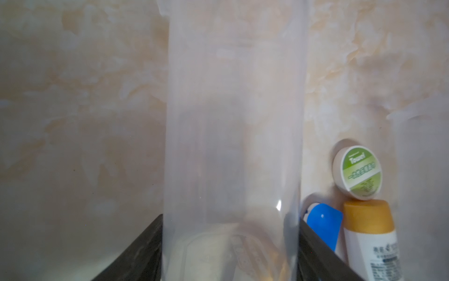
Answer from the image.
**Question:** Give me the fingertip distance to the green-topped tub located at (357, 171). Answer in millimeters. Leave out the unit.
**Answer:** 130

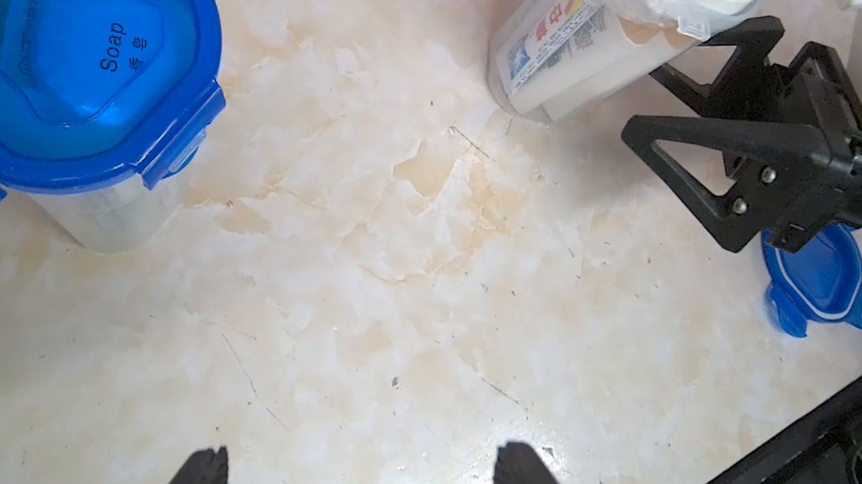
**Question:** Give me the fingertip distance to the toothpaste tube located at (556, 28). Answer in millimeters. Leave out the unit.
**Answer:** 268

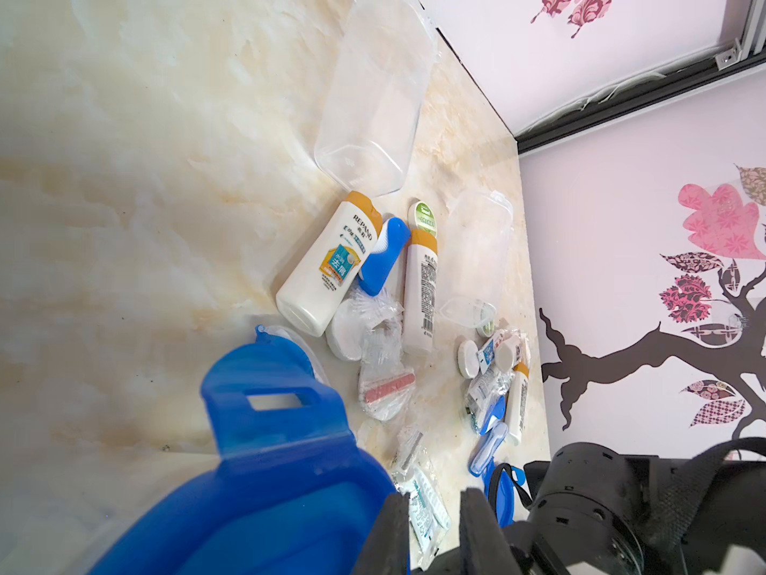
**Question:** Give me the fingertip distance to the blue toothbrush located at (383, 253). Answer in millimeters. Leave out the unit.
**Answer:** 256

